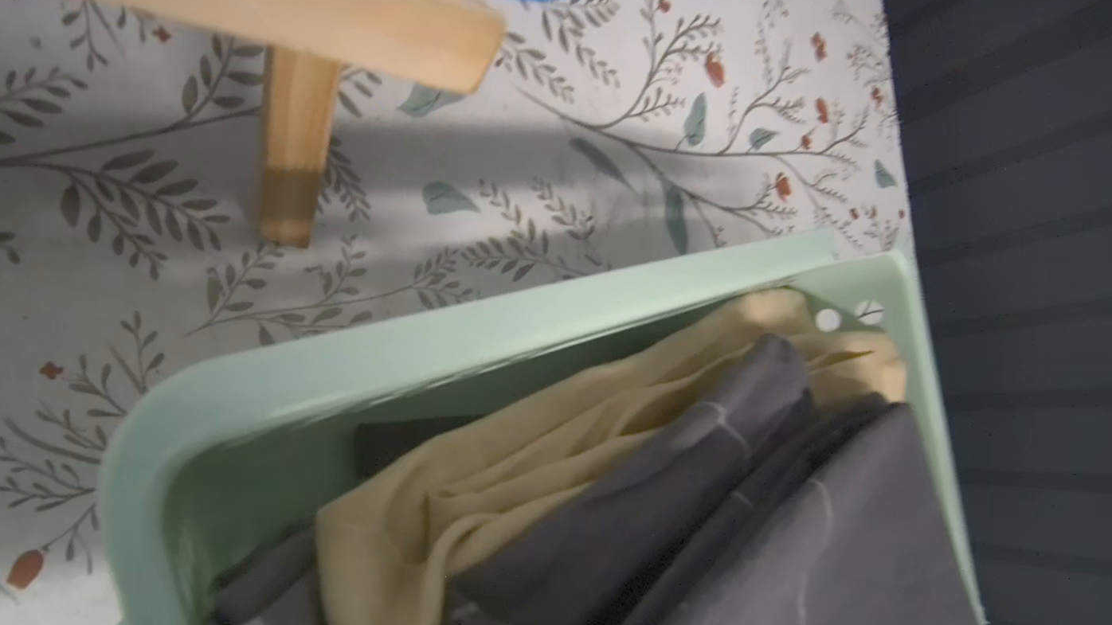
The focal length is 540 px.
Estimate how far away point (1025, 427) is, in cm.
39.5
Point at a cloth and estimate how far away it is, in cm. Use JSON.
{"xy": [522, 478], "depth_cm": 11.4}
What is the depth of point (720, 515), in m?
0.123
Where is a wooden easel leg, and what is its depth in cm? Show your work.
Location: (300, 76)
Edges: (263, 142), (326, 153)
Size in the image = √((326 − 263)² + (153 − 142)²) = 64 px
Real size ≈ 1.5 cm
Depth = focal length × real size / size in the image = 540 × 1.5 / 64 = 12.7 cm
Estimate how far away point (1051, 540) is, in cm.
39.0
